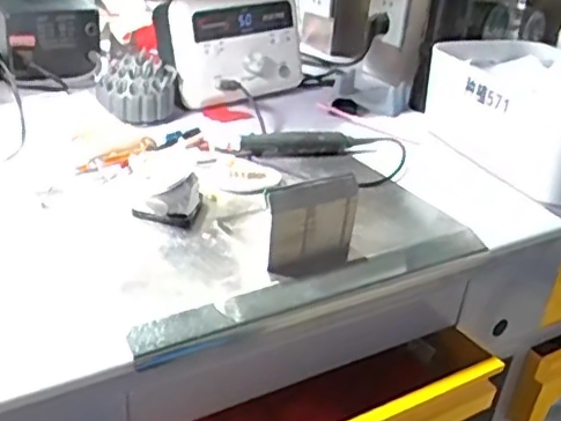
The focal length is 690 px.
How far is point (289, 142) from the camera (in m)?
0.851
